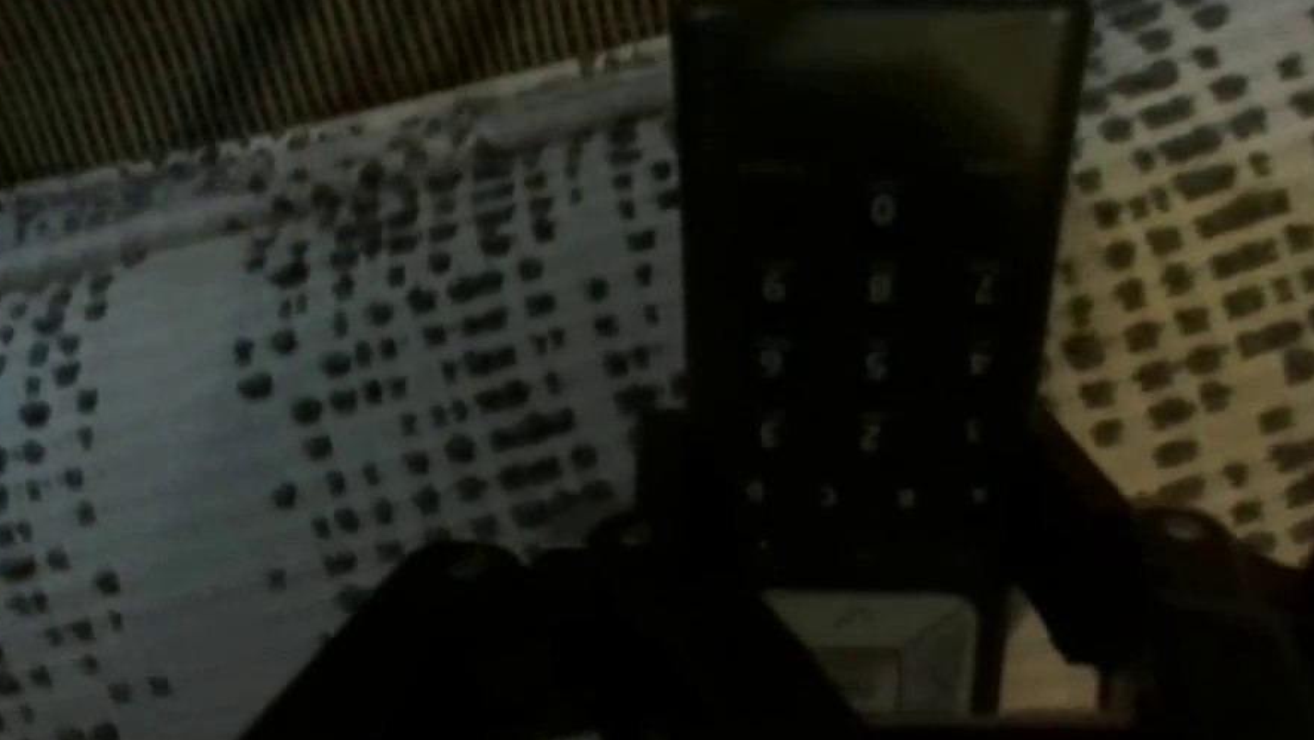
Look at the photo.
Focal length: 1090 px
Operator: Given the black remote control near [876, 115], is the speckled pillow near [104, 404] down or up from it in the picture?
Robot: down
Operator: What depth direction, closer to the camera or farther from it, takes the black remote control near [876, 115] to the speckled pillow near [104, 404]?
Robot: farther
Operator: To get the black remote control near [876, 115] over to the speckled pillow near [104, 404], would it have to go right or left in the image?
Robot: left
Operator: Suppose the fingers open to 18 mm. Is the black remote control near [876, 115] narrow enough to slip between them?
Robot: no
